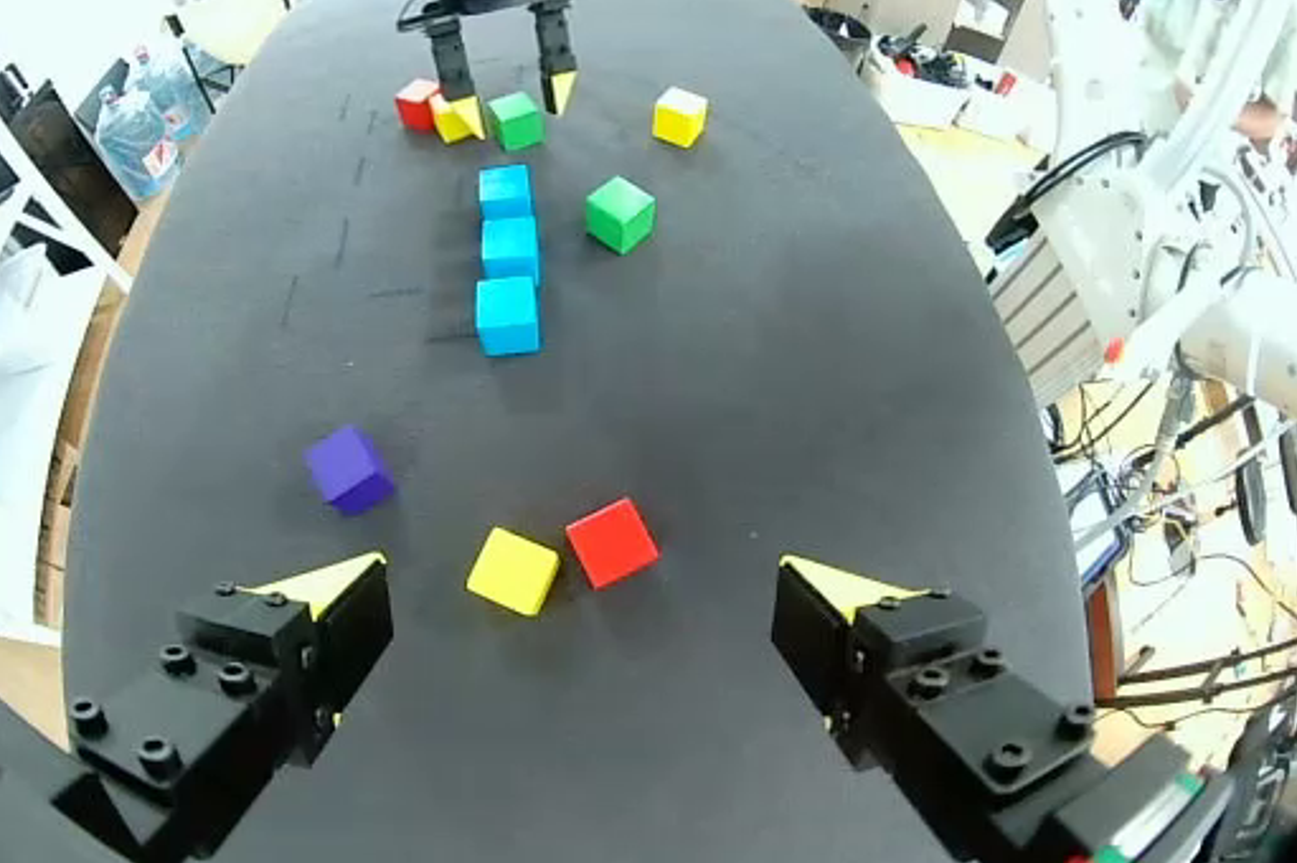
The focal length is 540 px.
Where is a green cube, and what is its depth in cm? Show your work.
Position in the image: (620, 211)
Endpoints: (596, 238), (643, 191)
Apparent size = √((643 - 596)² + (238 - 191)²) = 66 px
Actual size ≈ 4.0 cm
Depth = focal length × actual size / apparent size = 540 × 4.0 / 66 = 32.7 cm
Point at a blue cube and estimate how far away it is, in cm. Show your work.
Position in the image: (508, 305)
Endpoints: (503, 280), (510, 354)
Apparent size = √((510 - 503)² + (354 - 280)²) = 74 px
Actual size ≈ 3.9 cm
Depth = focal length × actual size / apparent size = 540 × 3.9 / 74 = 28.5 cm
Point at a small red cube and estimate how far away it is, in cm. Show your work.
Position in the image: (610, 541)
Endpoints: (596, 511), (628, 575)
Apparent size = √((628 - 596)² + (575 - 511)²) = 72 px
Actual size ≈ 3.1 cm
Depth = focal length × actual size / apparent size = 540 × 3.1 / 72 = 23.2 cm
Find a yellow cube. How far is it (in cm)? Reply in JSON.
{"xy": [513, 572], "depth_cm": 21.2}
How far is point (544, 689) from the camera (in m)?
0.214
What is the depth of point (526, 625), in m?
0.228
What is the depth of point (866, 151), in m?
0.375
